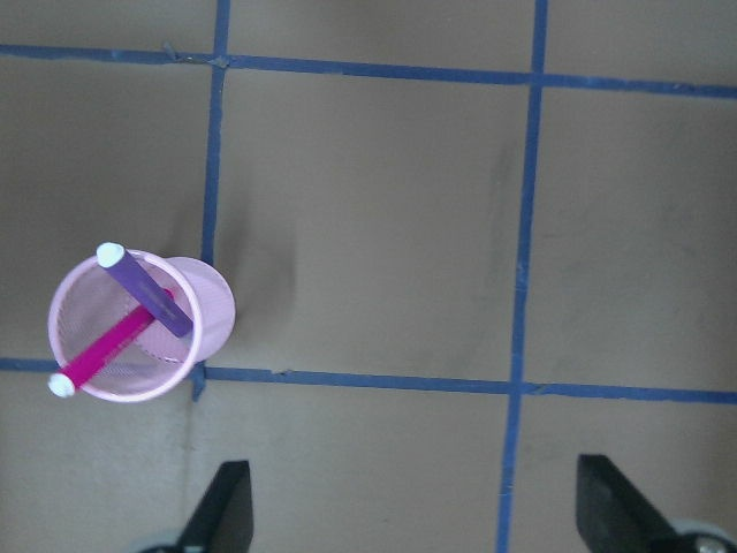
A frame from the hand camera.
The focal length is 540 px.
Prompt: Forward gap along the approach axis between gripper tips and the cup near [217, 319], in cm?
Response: 19.6 cm

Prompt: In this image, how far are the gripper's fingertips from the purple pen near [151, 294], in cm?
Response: 22.1 cm

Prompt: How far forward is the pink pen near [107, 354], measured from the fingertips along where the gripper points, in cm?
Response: 15.7 cm

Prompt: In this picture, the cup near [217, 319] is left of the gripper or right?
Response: left

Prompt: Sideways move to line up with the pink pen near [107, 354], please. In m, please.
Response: left by 0.170 m

